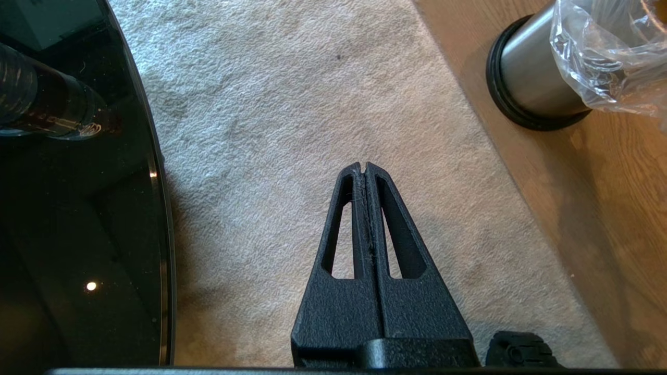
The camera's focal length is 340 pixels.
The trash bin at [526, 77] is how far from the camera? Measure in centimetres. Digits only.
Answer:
59.6
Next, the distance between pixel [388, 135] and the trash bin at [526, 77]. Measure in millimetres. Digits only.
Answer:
258
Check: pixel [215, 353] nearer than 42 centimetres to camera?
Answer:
no
